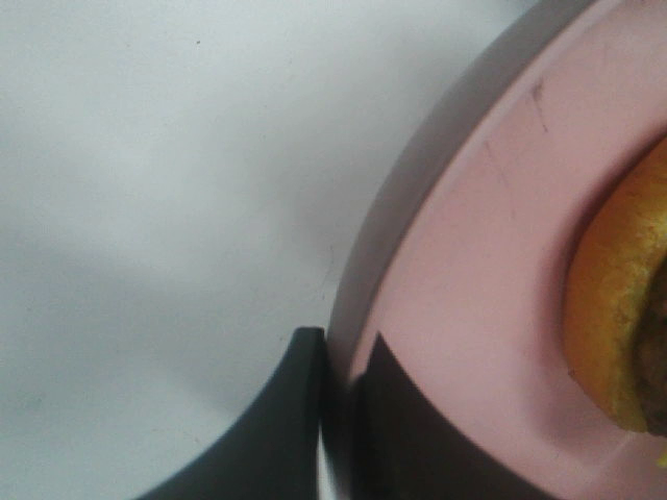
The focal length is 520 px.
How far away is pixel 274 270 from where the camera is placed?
220 millimetres

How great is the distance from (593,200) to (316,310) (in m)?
0.142

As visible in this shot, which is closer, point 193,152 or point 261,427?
point 261,427

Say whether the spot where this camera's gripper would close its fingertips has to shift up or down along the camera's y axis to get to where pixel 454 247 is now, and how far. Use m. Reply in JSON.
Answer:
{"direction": "up", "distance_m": 0.028}

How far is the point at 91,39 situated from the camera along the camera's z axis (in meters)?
0.157

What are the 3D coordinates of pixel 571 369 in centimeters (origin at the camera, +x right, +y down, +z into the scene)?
(6.4, 3.7, 14.0)

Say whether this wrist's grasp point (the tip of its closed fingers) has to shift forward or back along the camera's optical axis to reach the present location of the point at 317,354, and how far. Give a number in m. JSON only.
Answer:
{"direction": "back", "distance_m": 0.020}

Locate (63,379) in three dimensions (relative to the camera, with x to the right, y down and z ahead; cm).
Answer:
(-9.9, 5.5, 19.3)

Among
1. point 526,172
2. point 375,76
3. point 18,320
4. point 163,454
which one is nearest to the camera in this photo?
point 526,172

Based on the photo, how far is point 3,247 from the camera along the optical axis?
6.58 inches

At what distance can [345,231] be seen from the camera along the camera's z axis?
231 millimetres

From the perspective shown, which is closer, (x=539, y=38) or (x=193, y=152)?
(x=539, y=38)

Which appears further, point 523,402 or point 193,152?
point 193,152

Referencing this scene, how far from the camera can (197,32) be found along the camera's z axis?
0.558 feet

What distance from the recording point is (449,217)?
0.348 ft

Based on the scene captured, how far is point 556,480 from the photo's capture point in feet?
0.488

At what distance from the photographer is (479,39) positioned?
226mm

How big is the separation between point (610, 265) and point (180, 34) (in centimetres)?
14.2

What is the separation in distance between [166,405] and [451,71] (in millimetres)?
187

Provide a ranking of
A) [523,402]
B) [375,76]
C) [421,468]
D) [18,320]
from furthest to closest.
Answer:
1. [375,76]
2. [18,320]
3. [523,402]
4. [421,468]

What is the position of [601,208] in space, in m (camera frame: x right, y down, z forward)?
(0.065, -0.005, 0.128)

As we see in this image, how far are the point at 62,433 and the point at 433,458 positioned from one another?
0.603 ft

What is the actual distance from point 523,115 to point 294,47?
10.9 cm

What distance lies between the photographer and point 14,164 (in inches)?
6.30

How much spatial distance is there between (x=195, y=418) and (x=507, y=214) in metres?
0.175

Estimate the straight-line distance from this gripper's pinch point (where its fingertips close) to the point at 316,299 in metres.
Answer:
0.118

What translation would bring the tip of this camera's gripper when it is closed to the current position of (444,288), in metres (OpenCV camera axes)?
(0.024, -0.018, -0.006)
